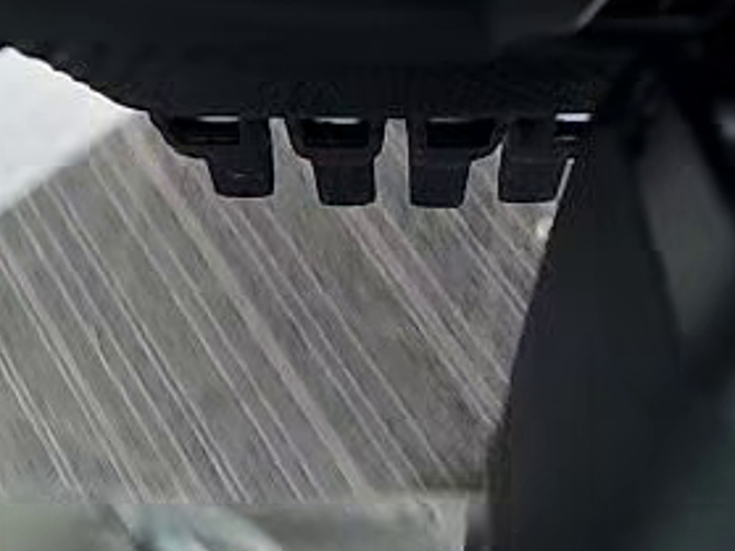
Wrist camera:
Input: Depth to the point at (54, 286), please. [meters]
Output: It's roughly 0.692 meters from the lens.
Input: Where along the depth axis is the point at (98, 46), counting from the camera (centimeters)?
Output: 6.3 centimeters or so.
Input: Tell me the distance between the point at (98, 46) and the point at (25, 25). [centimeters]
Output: Estimated: 0.6 centimeters.
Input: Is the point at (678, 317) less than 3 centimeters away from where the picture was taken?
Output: no
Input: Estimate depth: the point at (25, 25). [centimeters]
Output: Depth: 5.9 centimeters.
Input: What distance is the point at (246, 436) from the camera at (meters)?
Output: It's roughly 0.618 meters from the lens.
